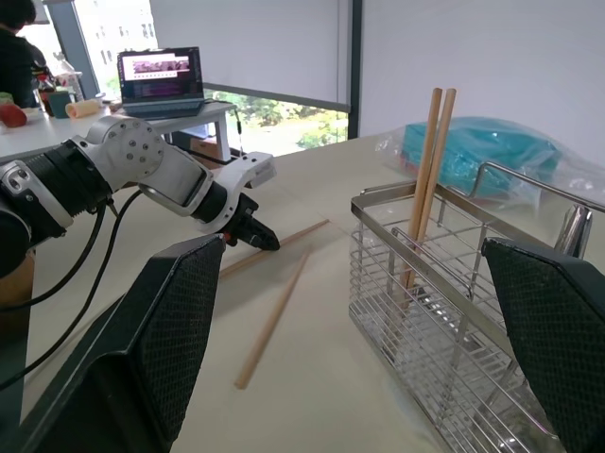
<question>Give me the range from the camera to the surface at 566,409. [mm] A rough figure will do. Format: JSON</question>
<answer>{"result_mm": 68}</answer>
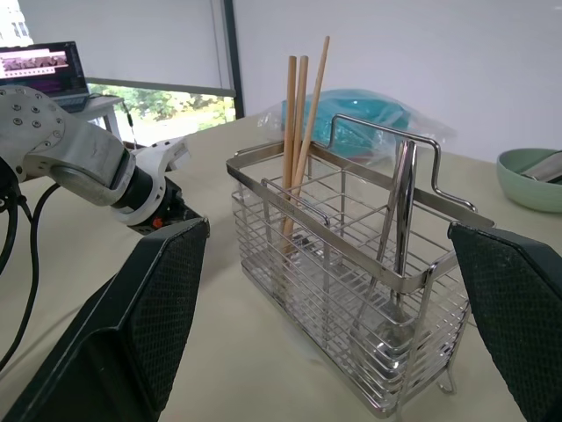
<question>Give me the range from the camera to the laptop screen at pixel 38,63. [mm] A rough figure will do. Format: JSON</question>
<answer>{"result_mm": 1245}</answer>
